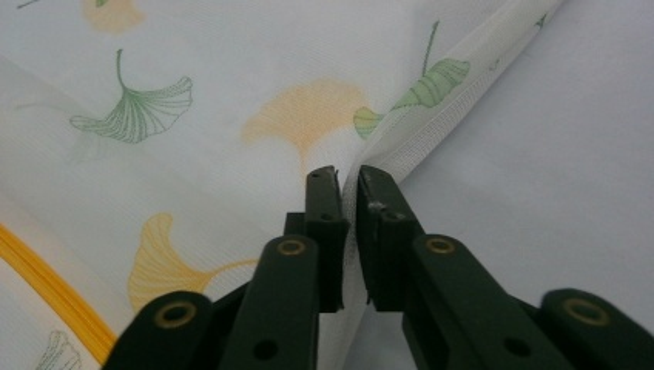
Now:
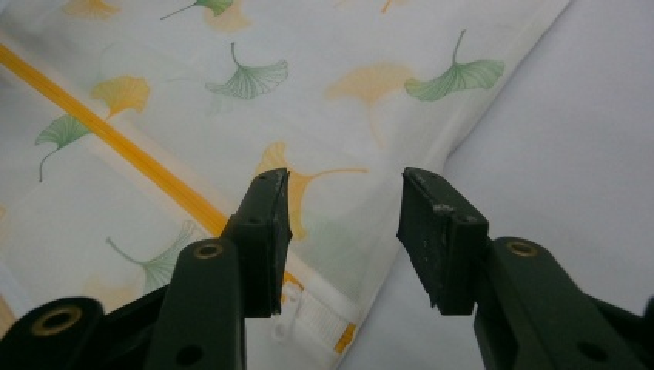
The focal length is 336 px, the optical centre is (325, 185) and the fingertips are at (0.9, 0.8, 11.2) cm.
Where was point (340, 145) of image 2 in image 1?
[256, 220]
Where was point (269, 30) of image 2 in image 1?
[168, 28]
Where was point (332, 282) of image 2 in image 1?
out of view
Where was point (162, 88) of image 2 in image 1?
[9, 120]
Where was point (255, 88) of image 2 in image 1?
[145, 126]
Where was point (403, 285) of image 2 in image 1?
out of view
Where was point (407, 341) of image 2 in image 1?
out of view
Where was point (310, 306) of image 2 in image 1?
out of view
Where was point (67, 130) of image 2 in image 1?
out of view
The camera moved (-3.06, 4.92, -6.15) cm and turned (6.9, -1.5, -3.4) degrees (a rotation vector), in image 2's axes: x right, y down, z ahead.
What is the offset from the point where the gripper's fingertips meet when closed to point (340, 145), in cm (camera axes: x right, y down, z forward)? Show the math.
In image 1: (256, 220)
Lens distortion: small
Corrected for the turn = (256, 220) rotated by (-6.9, 1.5, 3.4) degrees = (261, 257)
Disparity in y = 257 − 145 = 112 px
Pixels from centre = 257 − 185 = 72 px
Depth = (focal length × move down − pixels from centre × move ahead) / disparity = (336 × 4.92 − 72 × (-6.15)) / 112 = (1653.12 − (-442.8)) / 112 = 2095.92 / 112 = 18.7 cm
Right of the camera = (x − centre x) × depth / focal length = (340 − 325) × 18.7 / 336 = 0.8 cm
Down from the camera = (y − centre y) × depth / focal length = (145 − 185) × 18.7 / 336 = -2.2 cm
Offset = (right, down, depth) − fingertips = (0.8, -2.2, 18.7) − (0.9, 0.8, 11.2) = (-0.1, -3.0, 7.5) cm
Is that point where the fingertips would close? no
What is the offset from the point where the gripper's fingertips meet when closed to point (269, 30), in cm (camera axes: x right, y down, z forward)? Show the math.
In image 1: (168, 28)
Lens distortion: small
Corrected for the turn = (168, 28) rotated by (-6.9, 1.5, 3.4) degrees = (194, 68)
Disparity in x = 194 − 269 = -75 px
Pixels from centre = 194 − 325 = -131 px
Depth = (focal length × move right − pixels from centre × move ahead) / disparity = (336 × (-3.06) − (-131) × (-6.15)) / (-75) = (-1028.16 − 805.65) / (-75) = -1833.81 / (-75) = 24.5 cm
Right of the camera ≈ -4.1 cm
Down from the camera ≈ -11.5 cm
Offset = (right, down, depth) − fingertips = (-4.1, -11.5, 24.5) − (0.9, 0.8, 11.2) = (-5.0, -12.3, 13.3) cm
Is that point where the fingertips would close? no
